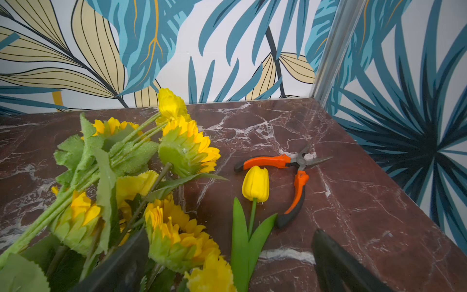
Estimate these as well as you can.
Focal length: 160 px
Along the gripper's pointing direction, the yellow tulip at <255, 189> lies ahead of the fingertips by 10.4 centimeters.
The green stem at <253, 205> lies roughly 12.1 centimeters from the fingertips.
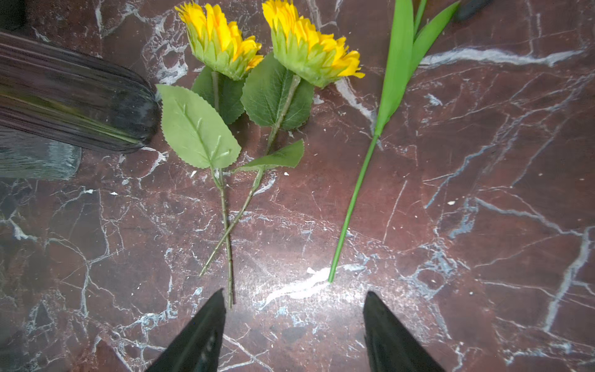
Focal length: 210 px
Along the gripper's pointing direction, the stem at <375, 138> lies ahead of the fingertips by 13.6 centimeters.
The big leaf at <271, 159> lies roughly 13.3 centimeters from the fingertips.
